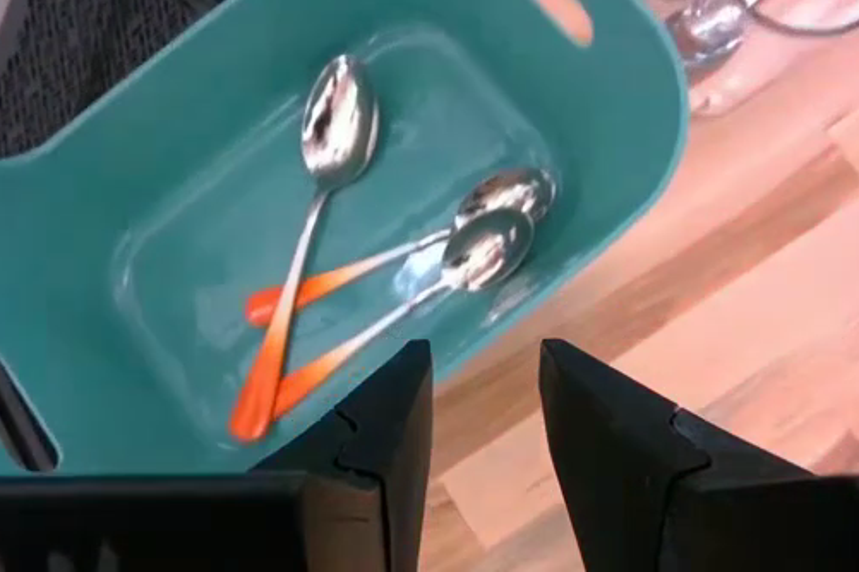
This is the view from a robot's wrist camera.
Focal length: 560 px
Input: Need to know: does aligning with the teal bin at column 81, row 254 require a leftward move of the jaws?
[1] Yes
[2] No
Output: 1
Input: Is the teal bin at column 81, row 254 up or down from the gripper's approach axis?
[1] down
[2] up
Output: 1
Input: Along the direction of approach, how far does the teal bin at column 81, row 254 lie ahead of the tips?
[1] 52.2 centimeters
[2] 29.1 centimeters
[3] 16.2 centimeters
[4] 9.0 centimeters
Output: 3
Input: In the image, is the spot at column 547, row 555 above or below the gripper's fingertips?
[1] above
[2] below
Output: 2
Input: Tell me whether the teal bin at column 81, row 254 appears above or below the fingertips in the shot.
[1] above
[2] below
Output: 1
